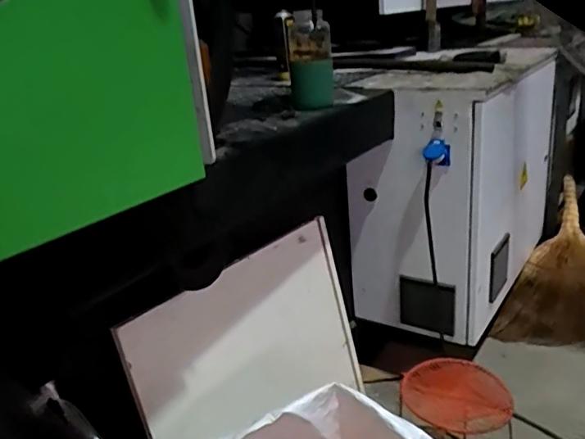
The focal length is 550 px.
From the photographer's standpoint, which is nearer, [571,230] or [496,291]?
[496,291]

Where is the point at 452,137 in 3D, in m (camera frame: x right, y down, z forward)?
(0.357, -0.184, 1.222)

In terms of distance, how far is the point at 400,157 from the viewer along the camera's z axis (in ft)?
4.299

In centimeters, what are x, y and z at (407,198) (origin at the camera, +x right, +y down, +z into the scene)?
(28.0, -5.1, 133.1)

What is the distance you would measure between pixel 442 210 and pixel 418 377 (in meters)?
0.382

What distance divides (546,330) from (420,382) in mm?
701

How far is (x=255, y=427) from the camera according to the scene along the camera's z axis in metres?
0.744

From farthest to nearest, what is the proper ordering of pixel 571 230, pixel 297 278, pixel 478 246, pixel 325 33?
1. pixel 571 230
2. pixel 478 246
3. pixel 297 278
4. pixel 325 33

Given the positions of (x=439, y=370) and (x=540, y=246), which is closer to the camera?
(x=439, y=370)

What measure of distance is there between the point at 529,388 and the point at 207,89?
1.212m

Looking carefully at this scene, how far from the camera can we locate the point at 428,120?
124.2cm

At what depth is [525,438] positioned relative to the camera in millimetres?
1318

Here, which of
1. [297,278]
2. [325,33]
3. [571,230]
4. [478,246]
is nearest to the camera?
[325,33]

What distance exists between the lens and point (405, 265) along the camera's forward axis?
4.592 feet

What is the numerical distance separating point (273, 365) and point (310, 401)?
29.4cm

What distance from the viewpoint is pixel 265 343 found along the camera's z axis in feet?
3.422

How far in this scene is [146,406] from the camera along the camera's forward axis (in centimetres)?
88.7

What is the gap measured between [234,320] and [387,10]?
120.8cm

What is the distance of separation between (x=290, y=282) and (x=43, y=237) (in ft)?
2.288

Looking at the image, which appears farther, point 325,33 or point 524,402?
point 524,402

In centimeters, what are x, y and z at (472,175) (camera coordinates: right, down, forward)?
(40.4, -9.8, 123.1)

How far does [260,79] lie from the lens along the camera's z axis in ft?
4.863

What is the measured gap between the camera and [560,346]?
163.0 cm
